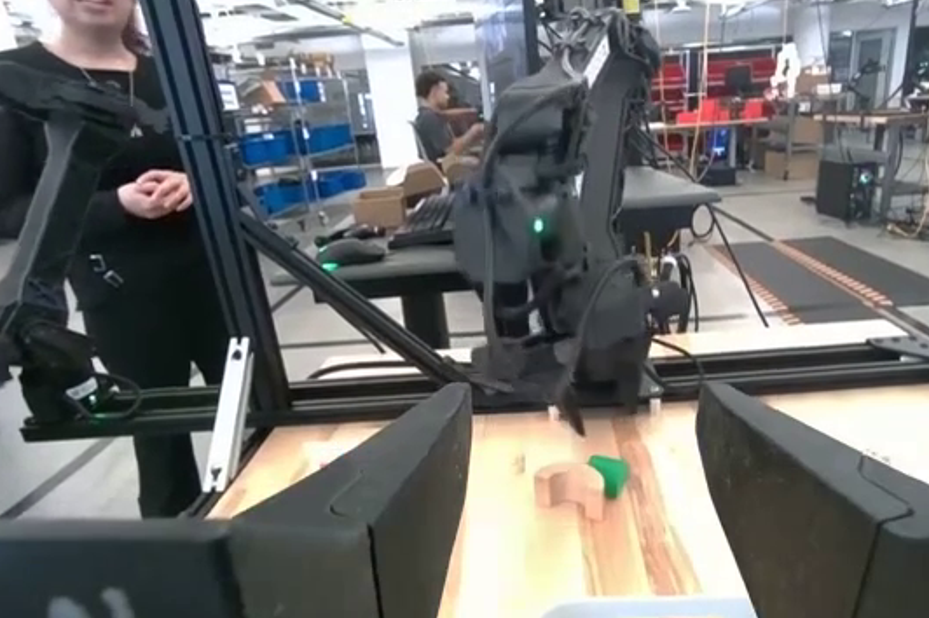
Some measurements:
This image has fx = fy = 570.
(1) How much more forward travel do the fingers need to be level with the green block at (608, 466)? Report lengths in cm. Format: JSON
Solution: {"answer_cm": 31.0}
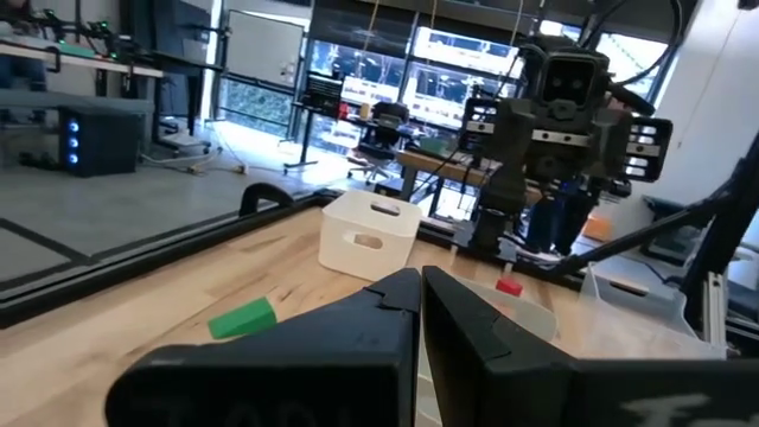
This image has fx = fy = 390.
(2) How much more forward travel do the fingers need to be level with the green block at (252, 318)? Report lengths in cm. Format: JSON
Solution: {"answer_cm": 23.1}
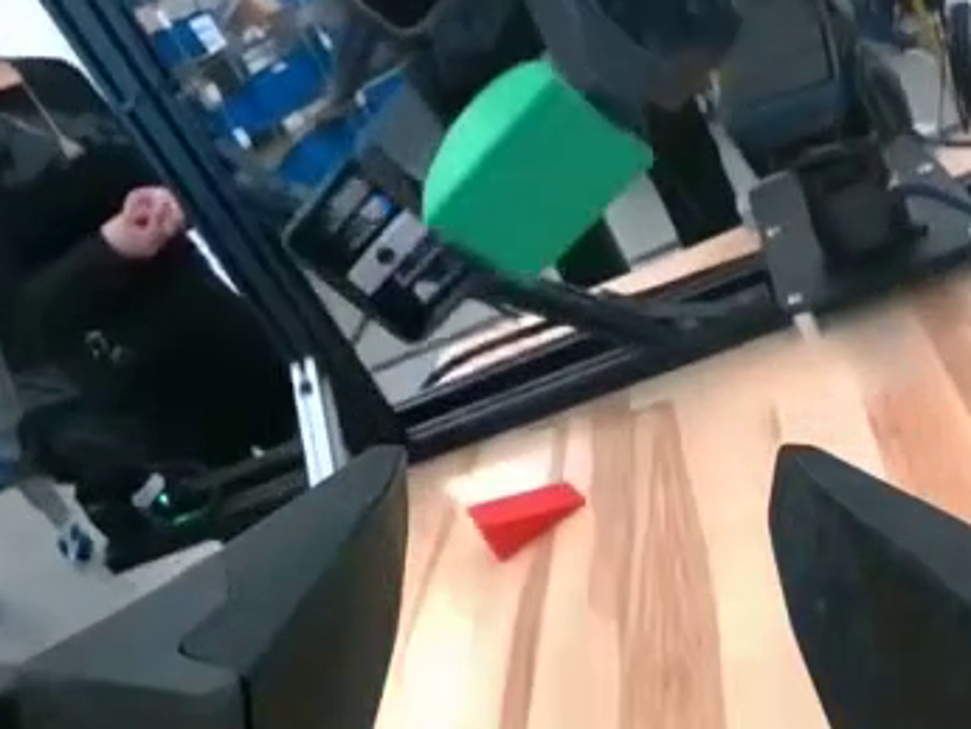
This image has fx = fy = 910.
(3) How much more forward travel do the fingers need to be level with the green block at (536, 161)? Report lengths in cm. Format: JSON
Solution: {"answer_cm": 8.8}
